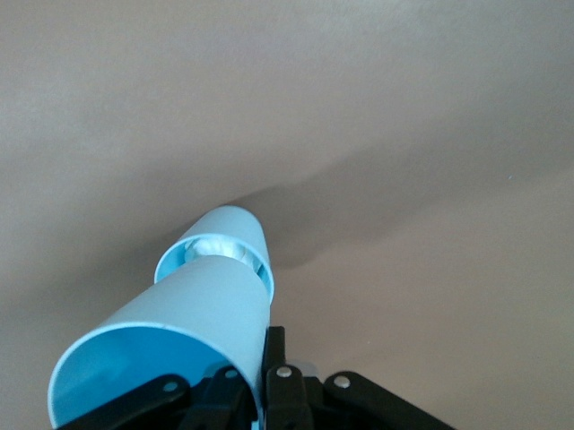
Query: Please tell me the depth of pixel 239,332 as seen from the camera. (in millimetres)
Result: 127 millimetres
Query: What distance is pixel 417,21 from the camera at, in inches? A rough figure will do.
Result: 9 inches
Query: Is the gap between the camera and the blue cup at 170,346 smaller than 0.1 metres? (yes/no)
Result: no
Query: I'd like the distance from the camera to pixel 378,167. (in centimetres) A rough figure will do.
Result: 28 centimetres
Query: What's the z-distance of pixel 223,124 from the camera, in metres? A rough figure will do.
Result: 0.26 metres
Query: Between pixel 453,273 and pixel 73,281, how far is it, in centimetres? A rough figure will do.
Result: 34 centimetres
